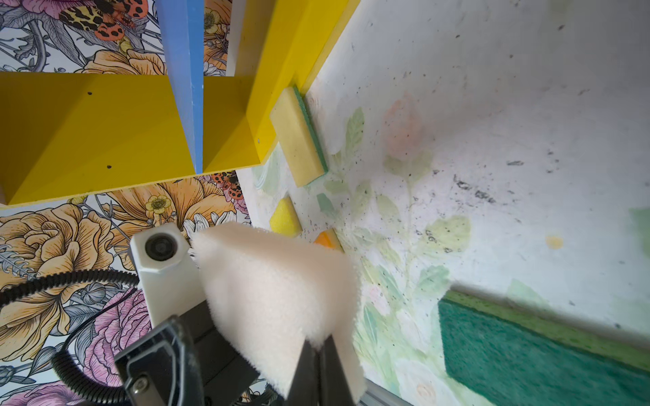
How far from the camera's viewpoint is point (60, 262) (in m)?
0.590

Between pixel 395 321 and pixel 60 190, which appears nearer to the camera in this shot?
pixel 395 321

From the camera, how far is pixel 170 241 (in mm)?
191

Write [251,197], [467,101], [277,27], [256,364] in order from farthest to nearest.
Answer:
[251,197]
[277,27]
[467,101]
[256,364]

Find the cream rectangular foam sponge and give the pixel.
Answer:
(274,292)

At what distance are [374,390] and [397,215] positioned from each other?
0.905 feet

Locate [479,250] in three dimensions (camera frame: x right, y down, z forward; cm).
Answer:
(12.1, 2.5, 17.1)

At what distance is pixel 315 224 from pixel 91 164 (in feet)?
1.267

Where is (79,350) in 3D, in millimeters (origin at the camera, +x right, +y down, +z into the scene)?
(-601, 316, 569)

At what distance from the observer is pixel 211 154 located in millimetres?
462

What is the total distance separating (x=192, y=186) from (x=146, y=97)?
0.369 m

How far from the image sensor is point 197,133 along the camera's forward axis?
12.60 inches

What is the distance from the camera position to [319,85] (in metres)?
0.284

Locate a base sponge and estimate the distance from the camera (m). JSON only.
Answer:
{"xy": [298, 137], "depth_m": 0.308}

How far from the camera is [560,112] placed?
120 mm

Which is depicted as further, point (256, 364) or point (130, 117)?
point (130, 117)

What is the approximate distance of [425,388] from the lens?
0.833 ft

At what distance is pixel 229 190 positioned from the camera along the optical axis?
81.7 cm

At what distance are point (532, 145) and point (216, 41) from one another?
2.233ft
